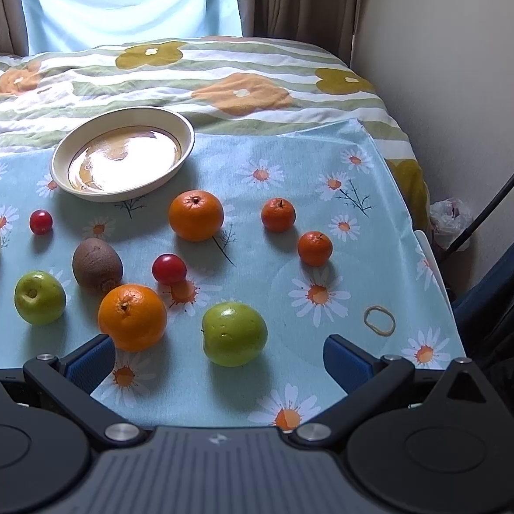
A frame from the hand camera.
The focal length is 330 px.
[request] Suppose the image is mirrored across its vertical midline. Is the blue daisy cloth seen at [376, 294] then left or right of centre?
[reply] left
[request] To slide the blue daisy cloth seen at [376, 294] toward the centre of the photo, which side of it should you push on, left or right?
[reply] right
